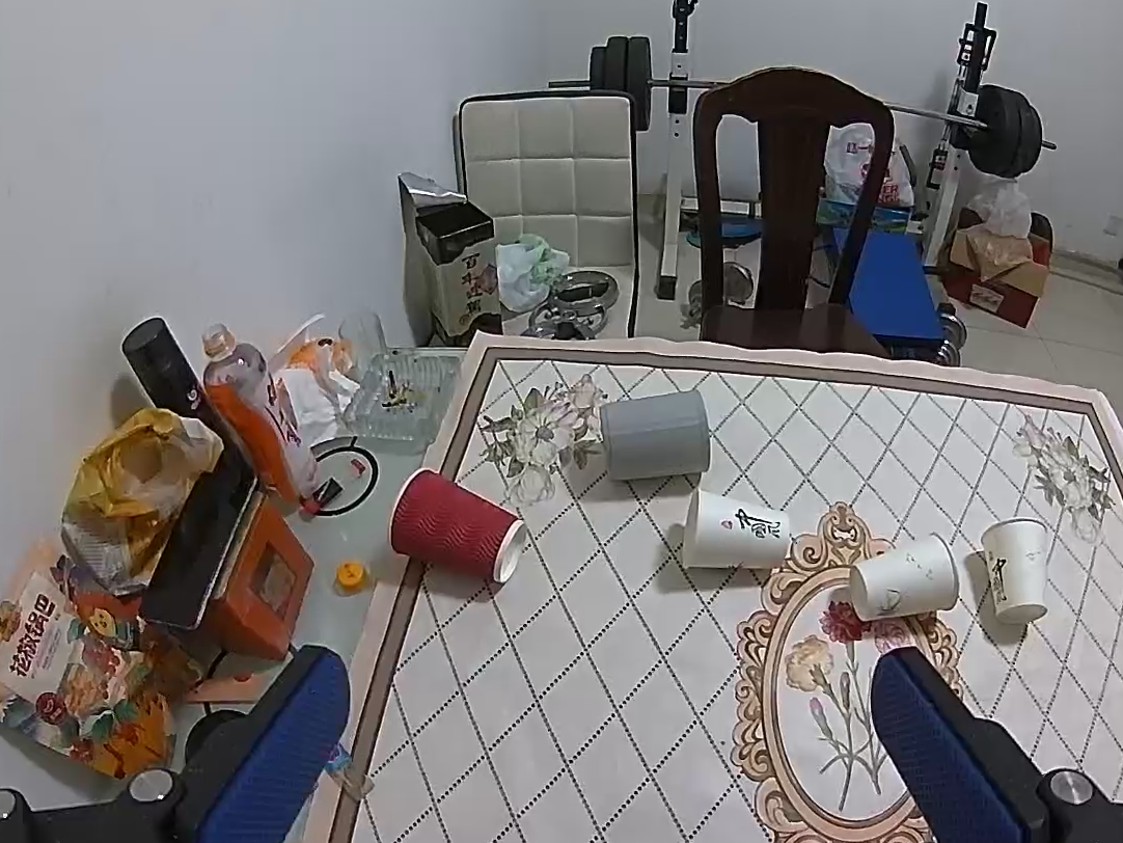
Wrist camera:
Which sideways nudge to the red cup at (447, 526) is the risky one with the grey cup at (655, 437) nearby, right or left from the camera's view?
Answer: right
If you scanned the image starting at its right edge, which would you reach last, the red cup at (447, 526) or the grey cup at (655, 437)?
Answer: the red cup
